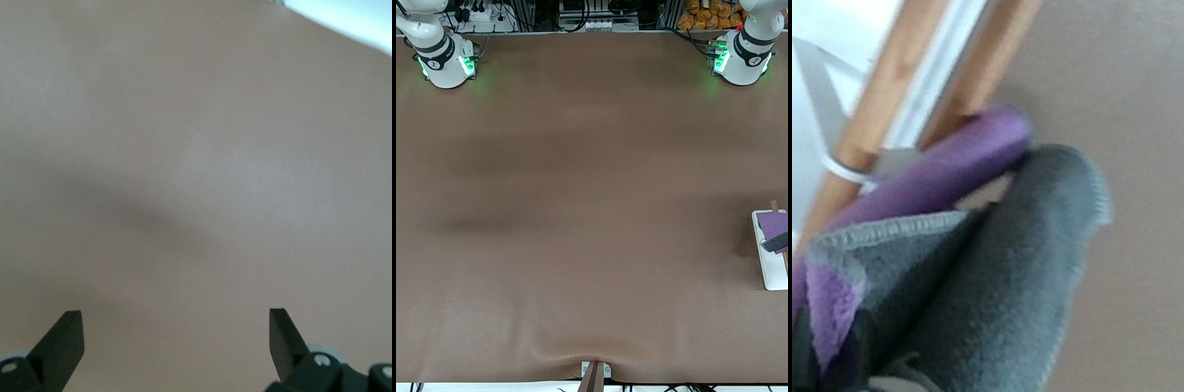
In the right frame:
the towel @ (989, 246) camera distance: 19.8cm
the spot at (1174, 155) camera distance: 44.3cm
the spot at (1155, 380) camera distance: 53.5cm
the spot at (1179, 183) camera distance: 45.5cm
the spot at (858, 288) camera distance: 14.4cm
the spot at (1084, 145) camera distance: 41.9cm
